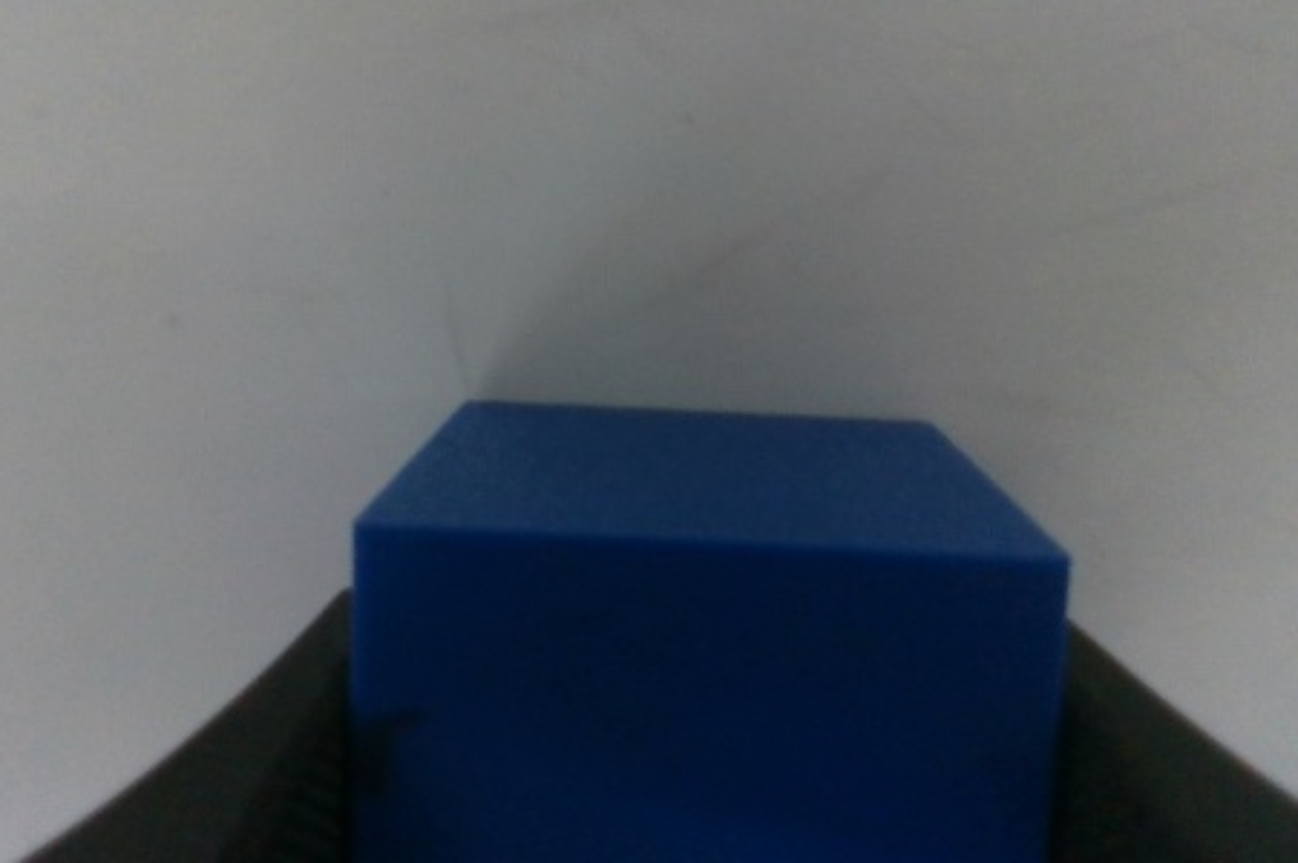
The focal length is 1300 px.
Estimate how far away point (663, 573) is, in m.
0.094
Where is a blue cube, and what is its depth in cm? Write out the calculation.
Pixel: (700, 634)
Endpoints: (352, 632), (1063, 632)
Apparent size = 1063 − 352 = 711 px
True size ≈ 5.2 cm
Depth = focal length × true size ÷ apparent size = 1300 × 5.2 ÷ 711 = 9.5 cm
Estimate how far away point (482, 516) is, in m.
0.098
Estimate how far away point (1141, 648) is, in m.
0.146
